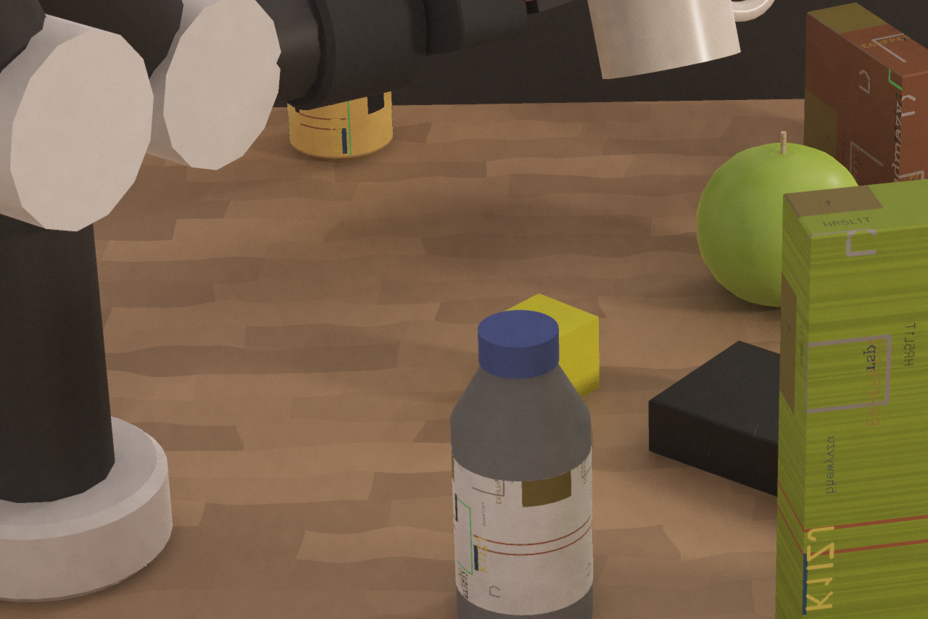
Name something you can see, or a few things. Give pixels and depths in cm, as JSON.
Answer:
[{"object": "box", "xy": [866, 95], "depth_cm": 151.8}]

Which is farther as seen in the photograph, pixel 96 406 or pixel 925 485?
pixel 96 406

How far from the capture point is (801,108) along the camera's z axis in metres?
1.635

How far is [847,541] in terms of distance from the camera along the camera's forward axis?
1144 millimetres

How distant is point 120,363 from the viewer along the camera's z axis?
140.5 centimetres

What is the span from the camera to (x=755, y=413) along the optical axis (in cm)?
129.5

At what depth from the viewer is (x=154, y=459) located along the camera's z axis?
1.256m

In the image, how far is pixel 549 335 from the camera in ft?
3.775

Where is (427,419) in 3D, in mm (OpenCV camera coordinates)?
(-16, 47, 1351)

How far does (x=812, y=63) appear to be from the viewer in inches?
61.55

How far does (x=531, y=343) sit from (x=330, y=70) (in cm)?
28.0

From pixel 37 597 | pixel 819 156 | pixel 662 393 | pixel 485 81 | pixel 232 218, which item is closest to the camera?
pixel 37 597

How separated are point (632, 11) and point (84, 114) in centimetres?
40.6

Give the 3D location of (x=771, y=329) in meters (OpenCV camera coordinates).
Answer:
(0.139, 0.009, 1.415)

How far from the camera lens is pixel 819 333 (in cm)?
110.2

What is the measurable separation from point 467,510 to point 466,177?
16.59 inches

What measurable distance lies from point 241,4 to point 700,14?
0.845 ft

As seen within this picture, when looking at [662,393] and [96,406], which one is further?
[662,393]
